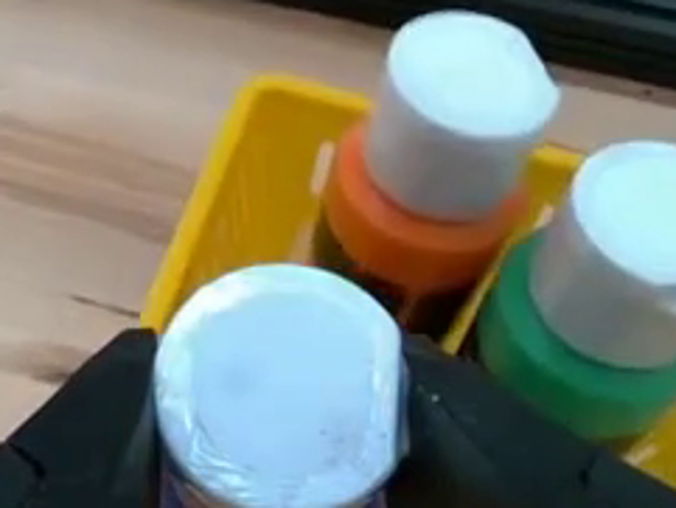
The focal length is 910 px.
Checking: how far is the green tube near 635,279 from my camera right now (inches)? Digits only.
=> 5.0
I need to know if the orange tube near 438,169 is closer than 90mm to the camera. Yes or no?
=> no
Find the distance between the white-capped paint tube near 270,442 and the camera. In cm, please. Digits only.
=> 8.7
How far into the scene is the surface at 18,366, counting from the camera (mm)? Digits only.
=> 209
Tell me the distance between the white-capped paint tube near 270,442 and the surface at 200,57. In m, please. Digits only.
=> 0.207
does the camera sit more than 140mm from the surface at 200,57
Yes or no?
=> yes
